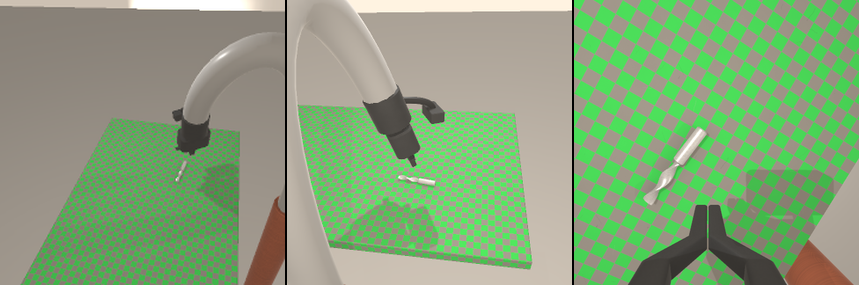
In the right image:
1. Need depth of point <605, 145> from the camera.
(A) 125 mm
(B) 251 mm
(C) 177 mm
C
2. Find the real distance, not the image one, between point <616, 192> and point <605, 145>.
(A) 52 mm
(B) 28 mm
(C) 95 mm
A
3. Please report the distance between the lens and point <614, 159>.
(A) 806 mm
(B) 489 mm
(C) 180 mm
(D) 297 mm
C
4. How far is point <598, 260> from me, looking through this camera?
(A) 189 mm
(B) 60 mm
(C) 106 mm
A
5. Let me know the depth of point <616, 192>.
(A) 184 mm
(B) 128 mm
A
